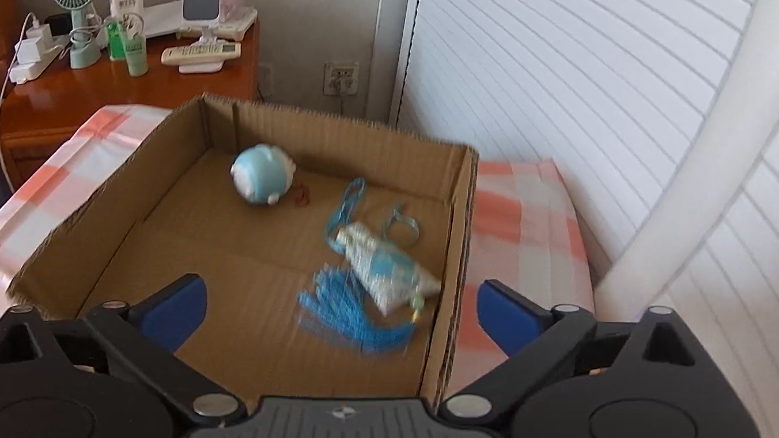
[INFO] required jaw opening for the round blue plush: 0.05 meters
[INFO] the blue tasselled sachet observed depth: 0.28 meters
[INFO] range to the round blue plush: 0.33 meters
